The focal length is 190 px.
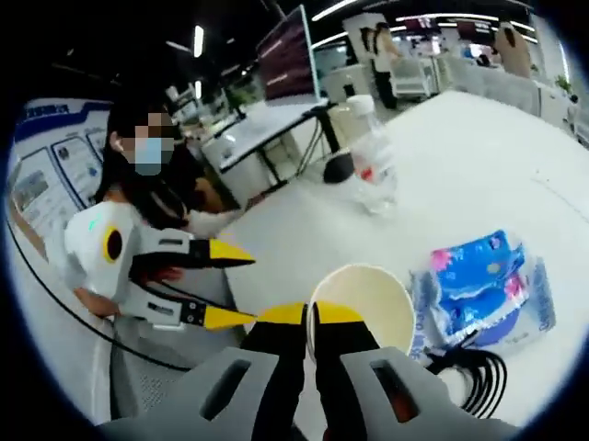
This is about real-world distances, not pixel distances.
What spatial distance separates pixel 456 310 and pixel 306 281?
0.631 feet

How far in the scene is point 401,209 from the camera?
0.279 meters

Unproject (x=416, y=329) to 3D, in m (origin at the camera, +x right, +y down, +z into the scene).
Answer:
(0.111, 0.111, 0.142)

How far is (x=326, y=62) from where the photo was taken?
11.443 ft

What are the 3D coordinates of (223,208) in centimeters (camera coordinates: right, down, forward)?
(-72.1, -7.2, 167.5)

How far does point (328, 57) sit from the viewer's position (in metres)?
3.402

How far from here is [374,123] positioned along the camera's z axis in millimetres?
205

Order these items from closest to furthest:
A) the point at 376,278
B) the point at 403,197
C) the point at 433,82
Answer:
the point at 376,278 → the point at 403,197 → the point at 433,82

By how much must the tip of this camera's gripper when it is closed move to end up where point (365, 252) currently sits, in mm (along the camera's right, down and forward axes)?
(75, -6, 126)

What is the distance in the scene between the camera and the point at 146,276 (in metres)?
0.152

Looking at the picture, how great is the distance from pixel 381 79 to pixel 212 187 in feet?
9.775

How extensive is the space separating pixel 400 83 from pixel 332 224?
292.7 centimetres

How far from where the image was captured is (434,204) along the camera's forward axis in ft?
0.843

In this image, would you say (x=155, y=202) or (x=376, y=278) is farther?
(x=155, y=202)

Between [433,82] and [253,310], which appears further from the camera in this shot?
[433,82]

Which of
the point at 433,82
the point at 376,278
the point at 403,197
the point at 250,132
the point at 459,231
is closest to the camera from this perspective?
the point at 376,278

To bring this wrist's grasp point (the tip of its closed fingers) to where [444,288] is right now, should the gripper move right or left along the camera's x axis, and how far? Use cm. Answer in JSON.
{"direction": "right", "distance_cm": 12.6}

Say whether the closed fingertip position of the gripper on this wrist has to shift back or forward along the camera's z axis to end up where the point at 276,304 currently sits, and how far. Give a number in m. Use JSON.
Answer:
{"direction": "forward", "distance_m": 0.117}

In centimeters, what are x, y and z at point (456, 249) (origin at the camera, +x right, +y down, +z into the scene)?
(18.2, 4.0, 17.5)

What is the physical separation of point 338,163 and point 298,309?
33.9 centimetres

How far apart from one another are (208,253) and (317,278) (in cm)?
14.6

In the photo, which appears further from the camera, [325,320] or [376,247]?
[376,247]

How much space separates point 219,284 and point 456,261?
14.13 inches

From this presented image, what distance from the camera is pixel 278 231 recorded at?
0.351 metres

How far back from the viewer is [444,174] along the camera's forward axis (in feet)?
0.952

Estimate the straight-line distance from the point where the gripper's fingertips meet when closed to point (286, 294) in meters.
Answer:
0.138

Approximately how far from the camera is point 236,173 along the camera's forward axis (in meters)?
1.651
